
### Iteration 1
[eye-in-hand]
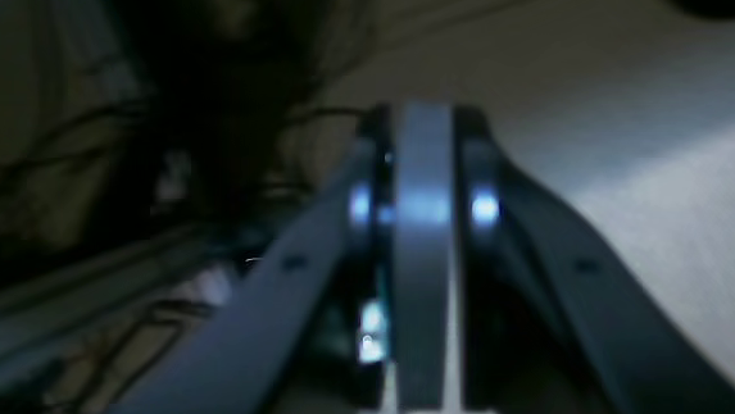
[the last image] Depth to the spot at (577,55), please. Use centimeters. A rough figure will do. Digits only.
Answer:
79

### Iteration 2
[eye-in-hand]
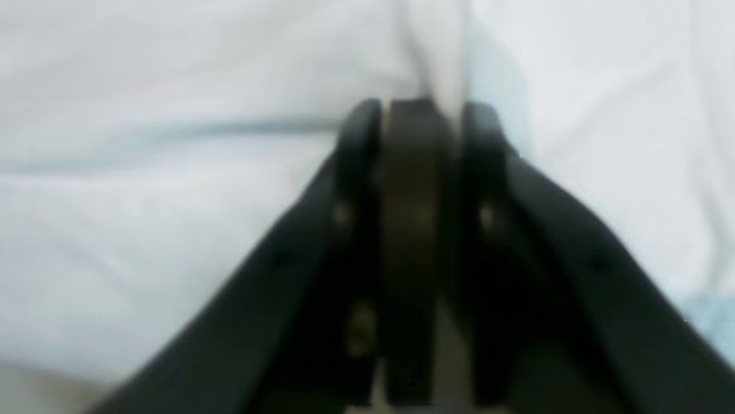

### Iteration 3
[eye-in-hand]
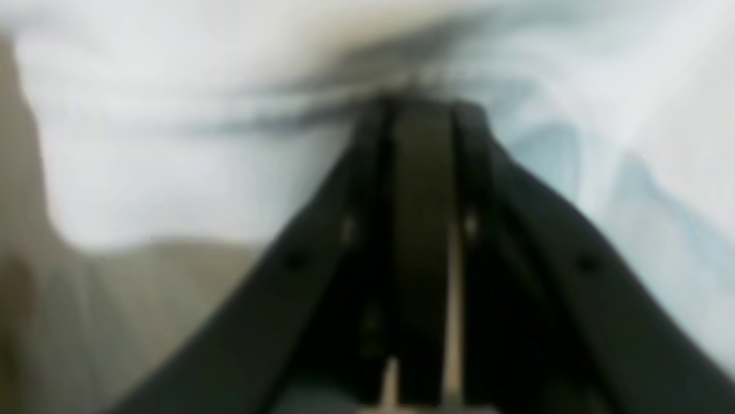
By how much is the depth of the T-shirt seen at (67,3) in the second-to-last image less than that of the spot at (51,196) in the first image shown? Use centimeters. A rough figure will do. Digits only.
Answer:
72
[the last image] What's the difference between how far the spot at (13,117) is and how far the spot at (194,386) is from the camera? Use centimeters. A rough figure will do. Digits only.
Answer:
33
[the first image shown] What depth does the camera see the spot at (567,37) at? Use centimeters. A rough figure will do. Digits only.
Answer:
79
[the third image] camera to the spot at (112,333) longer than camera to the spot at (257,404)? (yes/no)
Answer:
Yes
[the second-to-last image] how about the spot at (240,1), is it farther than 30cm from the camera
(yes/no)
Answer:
No
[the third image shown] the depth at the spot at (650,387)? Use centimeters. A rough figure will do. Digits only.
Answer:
6
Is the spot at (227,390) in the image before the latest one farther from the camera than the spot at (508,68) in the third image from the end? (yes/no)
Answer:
No
